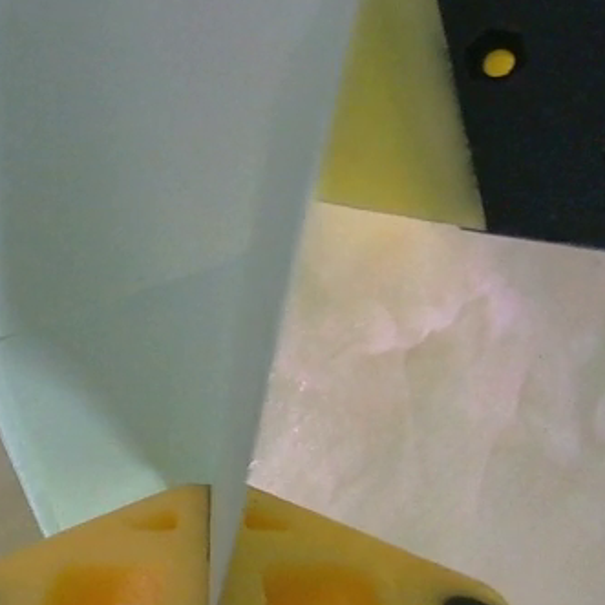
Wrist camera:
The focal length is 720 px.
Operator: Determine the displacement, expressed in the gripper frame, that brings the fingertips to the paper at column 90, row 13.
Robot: 0.7 inches to the left; 2.1 inches up; 1.4 inches forward
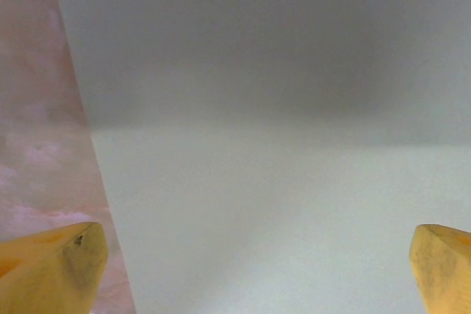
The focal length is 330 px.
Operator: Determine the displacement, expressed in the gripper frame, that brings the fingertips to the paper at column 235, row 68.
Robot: 0.3 inches to the left; 1.2 inches up; 1.6 inches forward
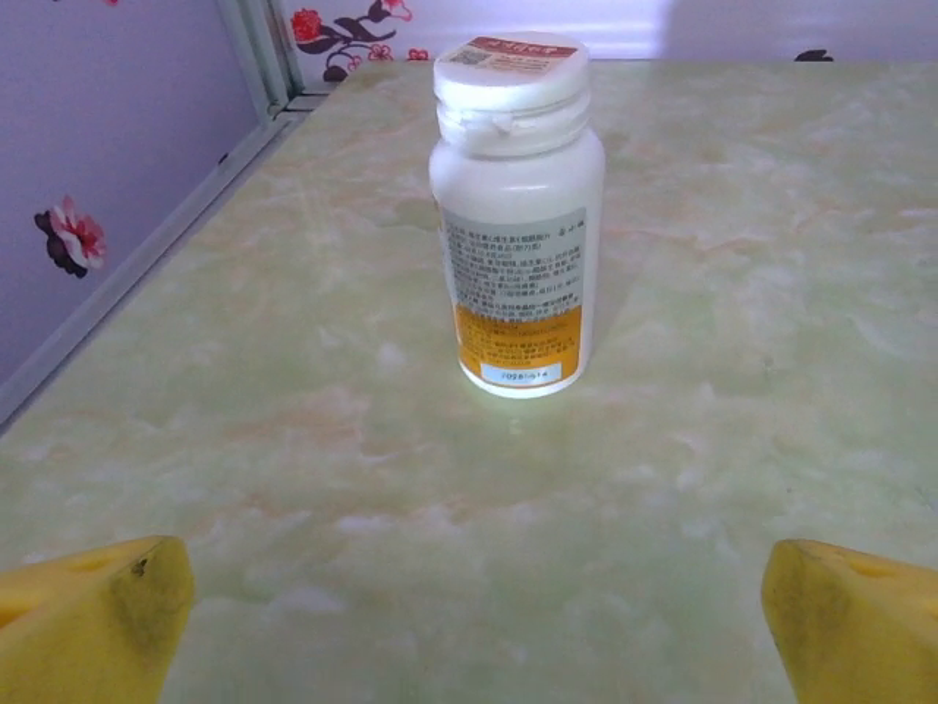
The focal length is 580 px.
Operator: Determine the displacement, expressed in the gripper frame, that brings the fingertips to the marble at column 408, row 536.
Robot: 0.8 inches to the left; 2.3 inches down; 2.1 inches forward
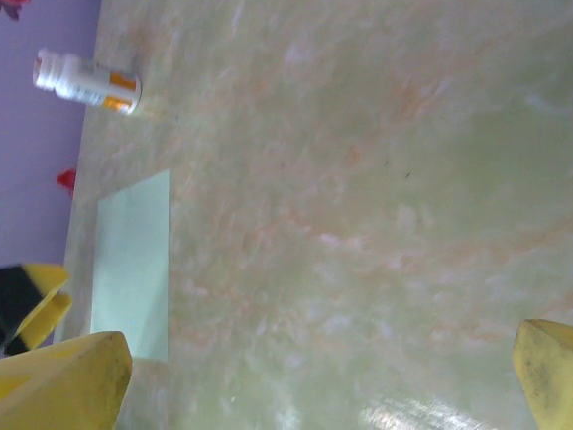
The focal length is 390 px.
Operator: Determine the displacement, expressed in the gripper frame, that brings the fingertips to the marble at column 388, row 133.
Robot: 1.8 inches to the right; 0.2 inches up; 6.5 inches forward
